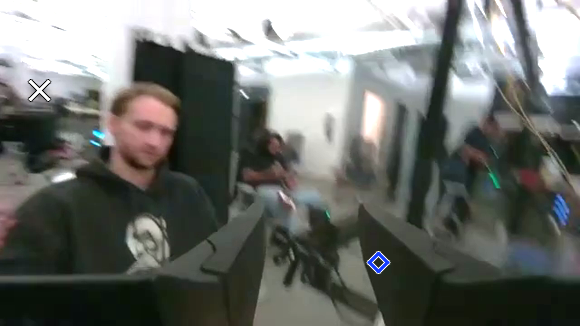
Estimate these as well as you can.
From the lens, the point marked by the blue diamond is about 0.3 feet away.
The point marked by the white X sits 11.1 feet from the camera.
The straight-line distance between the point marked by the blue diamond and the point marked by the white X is 14.8 feet.
